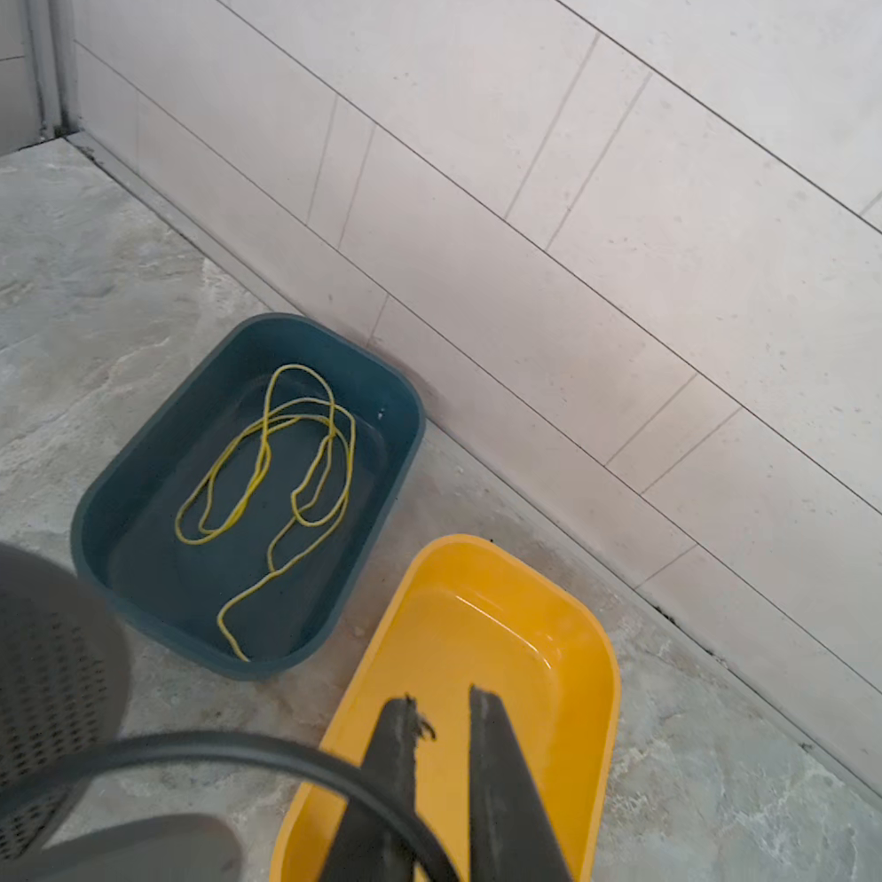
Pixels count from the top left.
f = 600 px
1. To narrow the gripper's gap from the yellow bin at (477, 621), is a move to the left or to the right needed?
right
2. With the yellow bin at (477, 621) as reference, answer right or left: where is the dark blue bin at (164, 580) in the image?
left
